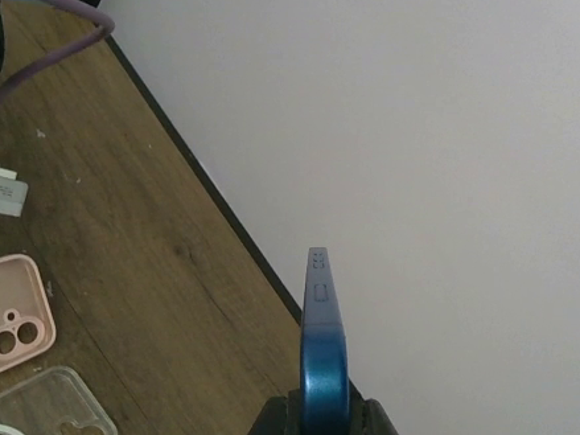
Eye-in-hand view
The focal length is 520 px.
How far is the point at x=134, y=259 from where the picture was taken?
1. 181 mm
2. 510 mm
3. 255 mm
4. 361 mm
2
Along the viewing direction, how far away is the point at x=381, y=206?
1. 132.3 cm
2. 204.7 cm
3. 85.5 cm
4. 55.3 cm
4
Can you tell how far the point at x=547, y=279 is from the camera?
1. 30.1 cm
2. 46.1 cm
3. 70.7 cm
2
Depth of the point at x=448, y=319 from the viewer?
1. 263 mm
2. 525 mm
2
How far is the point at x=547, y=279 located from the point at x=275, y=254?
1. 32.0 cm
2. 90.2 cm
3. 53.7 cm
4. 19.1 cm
1
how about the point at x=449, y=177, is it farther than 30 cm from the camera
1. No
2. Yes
2
